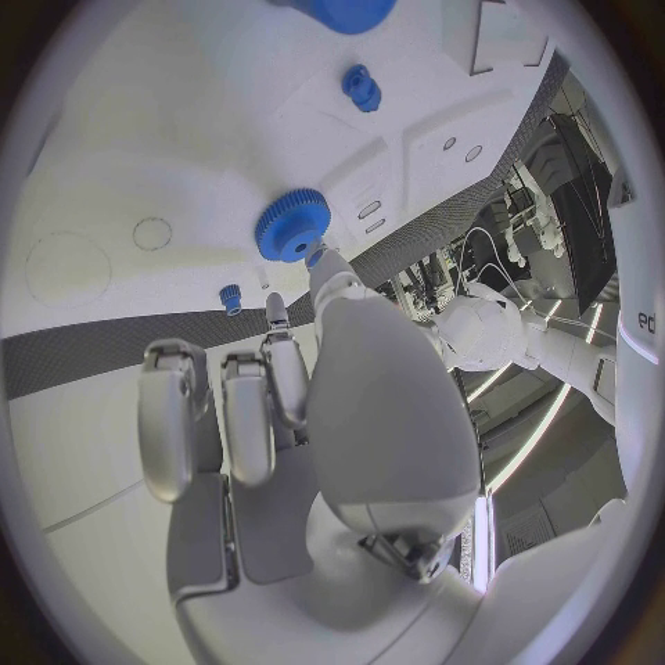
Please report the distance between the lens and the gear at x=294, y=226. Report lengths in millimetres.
I'd estimate 125 millimetres.

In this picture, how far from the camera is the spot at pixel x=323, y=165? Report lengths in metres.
Its depth is about 0.10 metres.

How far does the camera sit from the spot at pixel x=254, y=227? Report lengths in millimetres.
Depth: 126 millimetres.

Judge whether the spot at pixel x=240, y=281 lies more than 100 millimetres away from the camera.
Yes

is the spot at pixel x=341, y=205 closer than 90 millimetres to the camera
No

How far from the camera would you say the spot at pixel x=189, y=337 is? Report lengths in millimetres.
The depth is 218 millimetres.

